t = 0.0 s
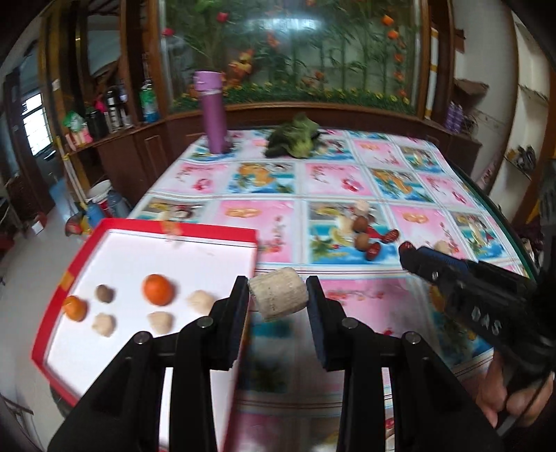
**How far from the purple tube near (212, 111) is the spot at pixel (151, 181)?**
~114.8 centimeters

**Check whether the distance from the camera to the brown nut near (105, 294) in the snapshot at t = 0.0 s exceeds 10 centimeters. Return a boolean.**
true

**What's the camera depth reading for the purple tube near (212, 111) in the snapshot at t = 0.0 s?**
~43.1 centimeters

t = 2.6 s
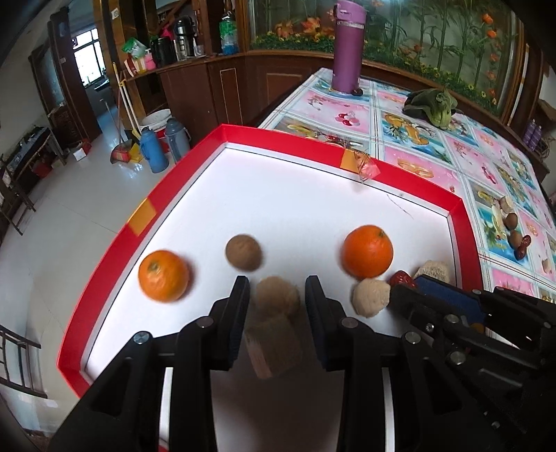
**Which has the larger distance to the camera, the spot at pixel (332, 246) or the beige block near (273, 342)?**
the spot at pixel (332, 246)

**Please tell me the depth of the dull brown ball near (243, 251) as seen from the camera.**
~12.1 centimeters

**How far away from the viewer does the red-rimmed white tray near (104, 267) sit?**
~10.4 centimeters

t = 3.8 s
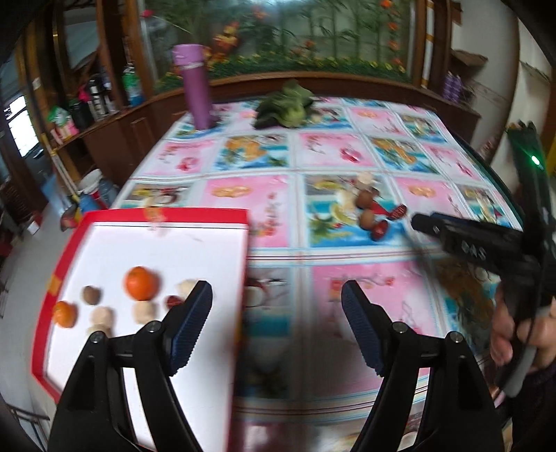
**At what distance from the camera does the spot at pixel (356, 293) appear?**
~9.5 centimeters

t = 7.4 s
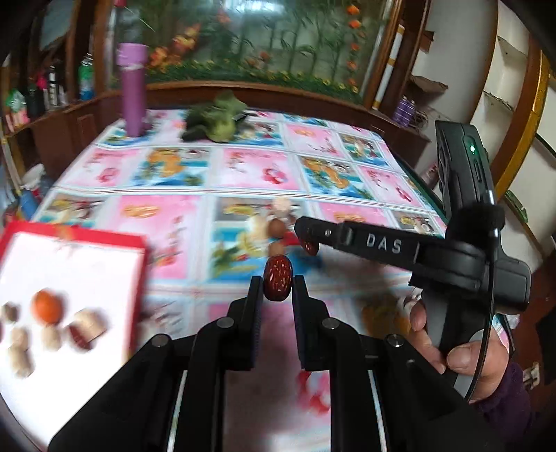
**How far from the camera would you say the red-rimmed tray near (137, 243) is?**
~17.3 centimeters

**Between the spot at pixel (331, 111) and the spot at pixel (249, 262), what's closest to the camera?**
the spot at pixel (249, 262)

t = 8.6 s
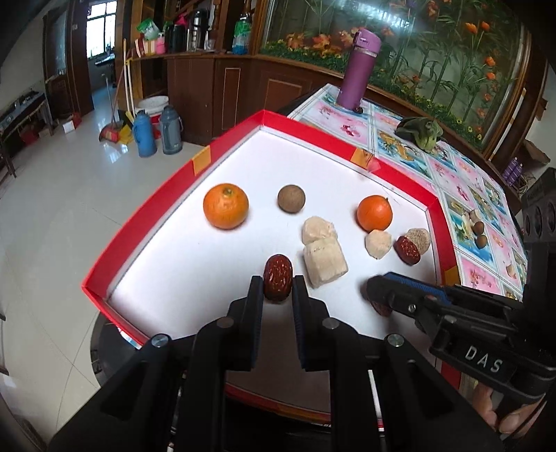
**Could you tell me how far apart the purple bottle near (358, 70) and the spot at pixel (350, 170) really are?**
~33.3 centimeters

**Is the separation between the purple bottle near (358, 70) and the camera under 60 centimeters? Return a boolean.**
true

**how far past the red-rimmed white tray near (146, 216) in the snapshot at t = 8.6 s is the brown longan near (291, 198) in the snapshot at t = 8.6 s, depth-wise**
~3.7 centimeters

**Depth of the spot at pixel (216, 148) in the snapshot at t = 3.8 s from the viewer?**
~36.5 centimeters

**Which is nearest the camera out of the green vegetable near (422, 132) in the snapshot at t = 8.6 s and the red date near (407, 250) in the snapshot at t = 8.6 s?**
the red date

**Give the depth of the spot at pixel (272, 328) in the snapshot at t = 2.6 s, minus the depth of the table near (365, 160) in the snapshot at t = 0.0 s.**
-36.5 centimeters

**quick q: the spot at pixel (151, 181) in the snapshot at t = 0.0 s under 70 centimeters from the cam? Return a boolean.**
false

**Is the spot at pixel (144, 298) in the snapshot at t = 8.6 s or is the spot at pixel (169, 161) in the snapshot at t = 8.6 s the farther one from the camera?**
the spot at pixel (169, 161) in the snapshot at t = 8.6 s

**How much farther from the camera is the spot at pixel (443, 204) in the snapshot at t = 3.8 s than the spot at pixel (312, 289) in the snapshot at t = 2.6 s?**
14.7 centimeters

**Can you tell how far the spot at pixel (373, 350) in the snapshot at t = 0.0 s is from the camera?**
~6.0 centimeters

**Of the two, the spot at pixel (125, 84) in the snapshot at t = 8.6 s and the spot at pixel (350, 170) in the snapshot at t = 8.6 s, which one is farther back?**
the spot at pixel (125, 84) in the snapshot at t = 8.6 s

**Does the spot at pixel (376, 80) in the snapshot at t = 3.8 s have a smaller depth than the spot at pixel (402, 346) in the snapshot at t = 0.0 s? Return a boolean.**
false

